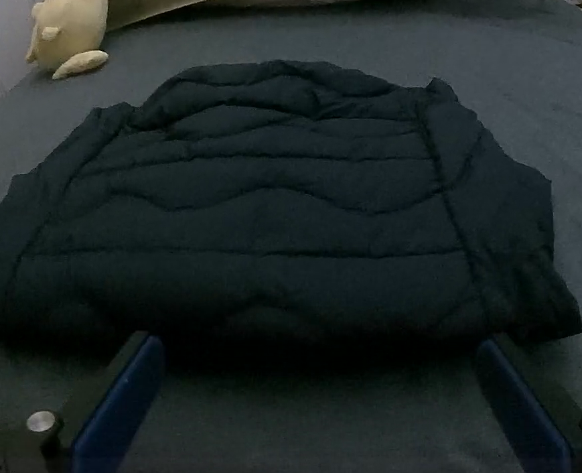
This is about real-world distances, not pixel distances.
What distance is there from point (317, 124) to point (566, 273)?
0.28 m

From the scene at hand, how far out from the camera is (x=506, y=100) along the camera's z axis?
19.87 inches

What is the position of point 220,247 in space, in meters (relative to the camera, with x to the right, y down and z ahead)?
(-0.050, 0.008, 0.291)

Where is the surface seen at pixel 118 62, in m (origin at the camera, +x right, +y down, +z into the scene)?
(-0.336, -0.324, 0.686)

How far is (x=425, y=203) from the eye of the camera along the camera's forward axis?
0.30 meters

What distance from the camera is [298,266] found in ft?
0.90

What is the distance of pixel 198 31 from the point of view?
0.74m

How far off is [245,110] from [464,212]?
0.23 meters

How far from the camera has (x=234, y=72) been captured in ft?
1.41

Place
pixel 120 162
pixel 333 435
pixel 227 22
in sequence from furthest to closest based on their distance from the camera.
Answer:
pixel 227 22
pixel 120 162
pixel 333 435

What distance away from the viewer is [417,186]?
315 mm

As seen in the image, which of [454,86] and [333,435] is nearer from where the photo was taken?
[333,435]

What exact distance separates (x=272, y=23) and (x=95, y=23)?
36.8cm

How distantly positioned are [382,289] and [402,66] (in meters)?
0.45

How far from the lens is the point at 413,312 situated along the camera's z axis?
0.26m

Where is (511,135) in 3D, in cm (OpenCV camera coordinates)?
(27.6, -12.4, 45.2)

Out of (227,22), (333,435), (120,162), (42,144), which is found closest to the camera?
(333,435)

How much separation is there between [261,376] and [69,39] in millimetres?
744

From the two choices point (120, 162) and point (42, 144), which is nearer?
point (120, 162)

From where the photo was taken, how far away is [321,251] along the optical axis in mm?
282

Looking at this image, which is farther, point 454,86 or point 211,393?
point 454,86

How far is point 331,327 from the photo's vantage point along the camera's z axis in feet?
0.86

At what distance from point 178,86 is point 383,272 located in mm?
311
